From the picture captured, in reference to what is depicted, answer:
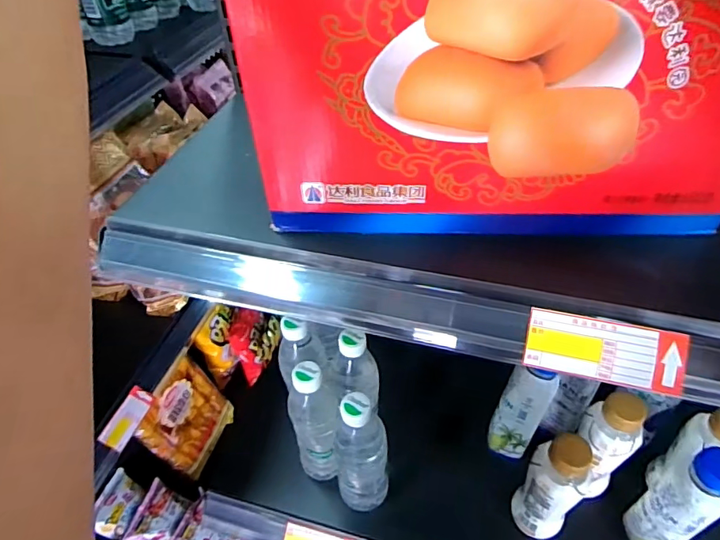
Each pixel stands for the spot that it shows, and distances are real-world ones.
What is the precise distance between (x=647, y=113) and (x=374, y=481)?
0.465 metres

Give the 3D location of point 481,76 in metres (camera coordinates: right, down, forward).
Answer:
(0.071, -0.113, 0.283)

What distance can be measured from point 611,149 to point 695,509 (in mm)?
400

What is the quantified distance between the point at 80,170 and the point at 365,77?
195mm

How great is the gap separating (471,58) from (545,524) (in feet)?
1.743

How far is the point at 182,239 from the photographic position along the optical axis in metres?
0.451

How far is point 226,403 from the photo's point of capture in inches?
52.90

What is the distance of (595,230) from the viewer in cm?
36.9

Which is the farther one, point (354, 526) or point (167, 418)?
point (167, 418)

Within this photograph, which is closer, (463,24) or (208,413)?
(463,24)

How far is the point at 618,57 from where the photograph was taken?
27.2 centimetres

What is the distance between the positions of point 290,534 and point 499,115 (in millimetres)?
564

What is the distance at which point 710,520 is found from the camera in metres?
0.488

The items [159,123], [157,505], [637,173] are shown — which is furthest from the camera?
[157,505]

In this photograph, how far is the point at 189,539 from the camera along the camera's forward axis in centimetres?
106.2

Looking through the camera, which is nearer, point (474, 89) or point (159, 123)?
point (474, 89)

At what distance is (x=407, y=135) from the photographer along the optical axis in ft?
1.027

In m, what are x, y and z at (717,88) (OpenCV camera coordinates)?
(0.206, -0.105, 0.280)

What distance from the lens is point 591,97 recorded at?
0.289 metres

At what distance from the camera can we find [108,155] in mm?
736

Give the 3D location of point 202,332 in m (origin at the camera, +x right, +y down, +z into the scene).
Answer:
(-0.421, 0.166, 1.295)

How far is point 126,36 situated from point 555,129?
663 mm

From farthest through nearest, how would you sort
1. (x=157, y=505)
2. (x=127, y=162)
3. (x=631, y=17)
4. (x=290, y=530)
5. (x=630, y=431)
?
(x=157, y=505)
(x=127, y=162)
(x=290, y=530)
(x=630, y=431)
(x=631, y=17)
